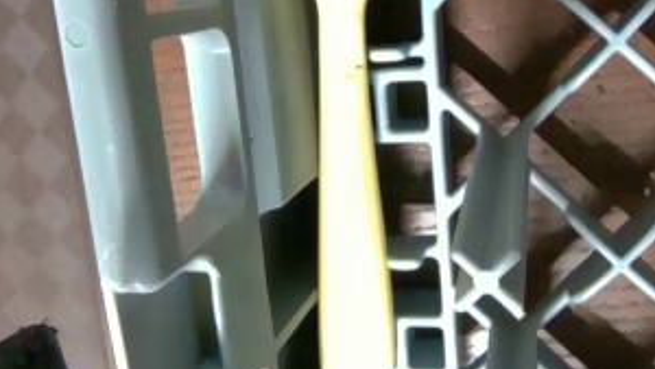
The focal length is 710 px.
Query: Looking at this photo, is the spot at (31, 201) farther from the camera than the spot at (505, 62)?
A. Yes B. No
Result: A.
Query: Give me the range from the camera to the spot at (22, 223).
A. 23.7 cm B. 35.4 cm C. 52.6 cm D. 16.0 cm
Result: A.
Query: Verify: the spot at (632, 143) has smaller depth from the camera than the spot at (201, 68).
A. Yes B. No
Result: B.
